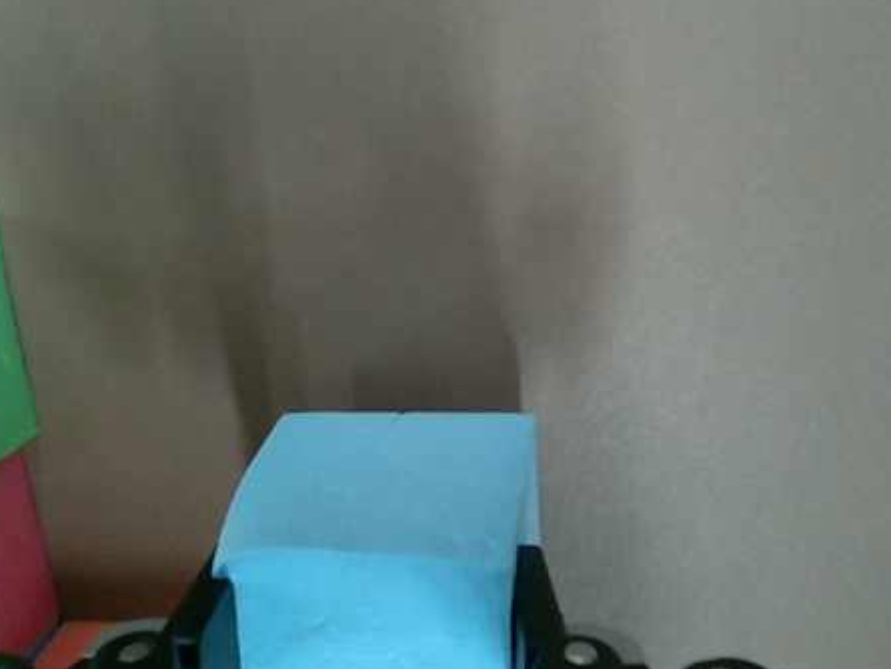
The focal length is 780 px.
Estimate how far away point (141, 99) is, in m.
0.183
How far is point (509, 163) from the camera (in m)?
0.179
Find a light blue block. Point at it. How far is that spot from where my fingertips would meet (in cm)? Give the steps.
Where the fingertips would meet: pixel (378, 612), depth ≈ 16.4 cm
Light blue block: pixel (373, 535), depth ≈ 13.4 cm
Ahead = object depth - fingertip depth = 13.4 - 16.4 = -3.0 cm
Right of the fingertips ≈ 0.1 cm
Down from the fingertips ≈ -2.5 cm
Straight-line distance = sqrt(ahead^2 + right^2 + down^2) = sqrt((-3.0)^2 + 0.1^2 + (-2.5)^2) = 3.9 cm
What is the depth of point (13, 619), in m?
0.210
